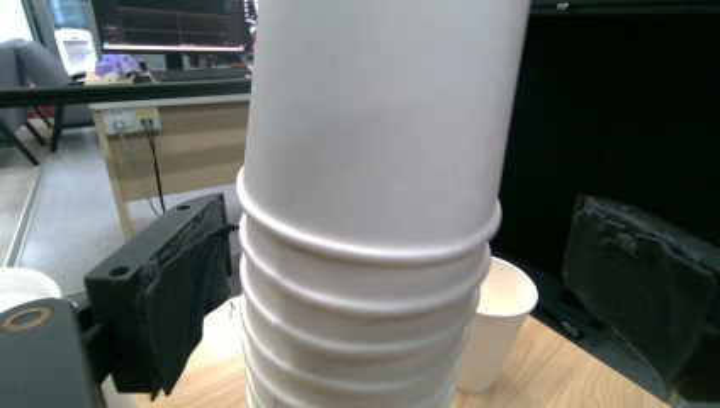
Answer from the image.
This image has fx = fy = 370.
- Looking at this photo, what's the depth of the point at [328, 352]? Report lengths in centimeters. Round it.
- Roughly 8 centimeters.
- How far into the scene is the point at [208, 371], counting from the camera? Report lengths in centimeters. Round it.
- Roughly 36 centimeters.
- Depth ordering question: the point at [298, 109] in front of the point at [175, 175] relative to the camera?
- Yep.
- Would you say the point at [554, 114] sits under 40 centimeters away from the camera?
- Nope.
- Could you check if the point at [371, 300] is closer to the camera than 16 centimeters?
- Yep.
